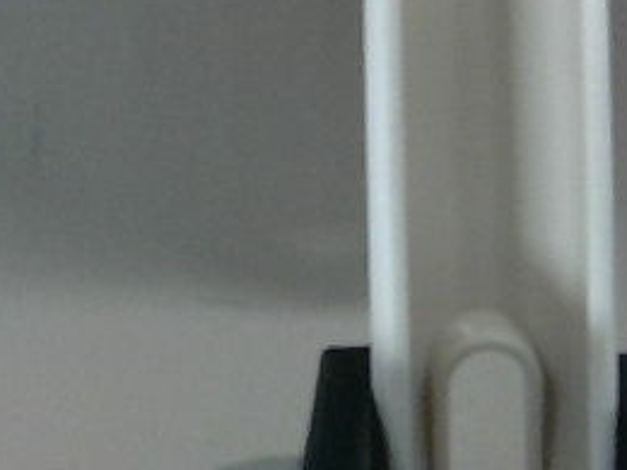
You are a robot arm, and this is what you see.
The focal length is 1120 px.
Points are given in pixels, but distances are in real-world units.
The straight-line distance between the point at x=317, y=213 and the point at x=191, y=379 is 4.6 cm.
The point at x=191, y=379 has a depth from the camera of 24.6 cm.
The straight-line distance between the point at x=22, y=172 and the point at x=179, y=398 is 5.9 cm.
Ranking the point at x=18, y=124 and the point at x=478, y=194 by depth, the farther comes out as the point at x=18, y=124.
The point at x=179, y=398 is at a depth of 24.8 cm.
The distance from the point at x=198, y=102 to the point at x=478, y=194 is 9.2 cm.
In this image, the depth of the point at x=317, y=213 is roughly 23.5 cm.
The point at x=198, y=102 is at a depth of 23.1 cm.
